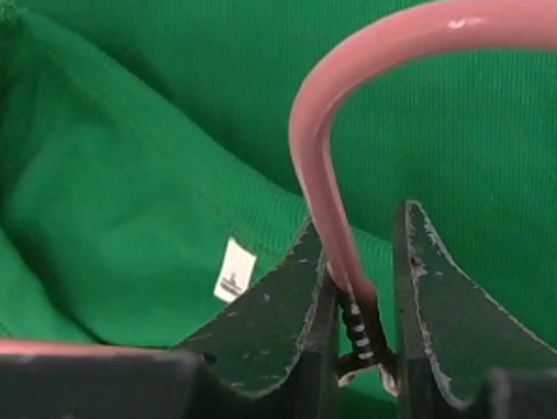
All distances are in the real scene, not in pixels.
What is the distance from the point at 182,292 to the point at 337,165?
67 mm

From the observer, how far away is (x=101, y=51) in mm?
245

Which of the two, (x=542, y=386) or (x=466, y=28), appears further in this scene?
(x=466, y=28)

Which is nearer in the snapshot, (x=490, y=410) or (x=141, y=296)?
(x=490, y=410)

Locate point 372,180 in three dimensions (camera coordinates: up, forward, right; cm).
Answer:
(0.9, 23.8, 3.1)

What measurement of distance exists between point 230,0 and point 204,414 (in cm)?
21.4

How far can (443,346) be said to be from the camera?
81 mm

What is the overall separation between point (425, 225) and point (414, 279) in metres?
0.027

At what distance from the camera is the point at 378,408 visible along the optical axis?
0.799ft

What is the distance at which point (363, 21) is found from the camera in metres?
0.232

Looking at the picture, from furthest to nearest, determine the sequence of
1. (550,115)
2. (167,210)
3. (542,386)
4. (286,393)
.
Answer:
(167,210) → (550,115) → (286,393) → (542,386)

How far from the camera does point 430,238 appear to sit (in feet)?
0.397

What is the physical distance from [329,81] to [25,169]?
20.2 centimetres

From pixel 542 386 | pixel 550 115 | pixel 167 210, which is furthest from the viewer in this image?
pixel 167 210

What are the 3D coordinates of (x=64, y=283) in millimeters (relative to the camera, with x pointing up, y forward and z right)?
(-24, 265, -71)

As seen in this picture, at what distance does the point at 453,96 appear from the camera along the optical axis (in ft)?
0.752

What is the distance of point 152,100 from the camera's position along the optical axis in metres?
0.241

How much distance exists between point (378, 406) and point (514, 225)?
7.4cm

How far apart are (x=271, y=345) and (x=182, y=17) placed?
183mm

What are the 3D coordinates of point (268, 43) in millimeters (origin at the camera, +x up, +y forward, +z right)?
(54, 240, -3)

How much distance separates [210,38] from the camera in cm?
24.3

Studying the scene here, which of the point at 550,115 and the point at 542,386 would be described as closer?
the point at 542,386

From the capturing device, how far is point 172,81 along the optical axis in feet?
0.811
